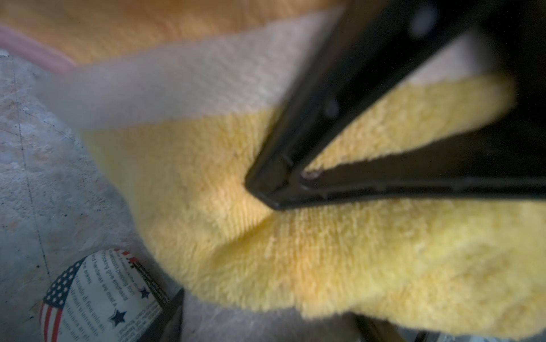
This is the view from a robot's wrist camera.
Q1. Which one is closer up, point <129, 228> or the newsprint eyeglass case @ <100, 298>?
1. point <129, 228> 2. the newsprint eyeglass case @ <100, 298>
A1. 2.

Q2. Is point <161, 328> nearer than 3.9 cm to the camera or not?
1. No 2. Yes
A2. 1.

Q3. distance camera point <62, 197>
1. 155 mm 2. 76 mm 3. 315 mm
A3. 1.

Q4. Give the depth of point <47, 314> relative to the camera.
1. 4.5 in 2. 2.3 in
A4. 1.

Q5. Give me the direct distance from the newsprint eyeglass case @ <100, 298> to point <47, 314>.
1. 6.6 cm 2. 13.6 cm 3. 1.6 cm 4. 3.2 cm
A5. 4.

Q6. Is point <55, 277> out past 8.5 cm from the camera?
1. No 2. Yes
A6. 2.

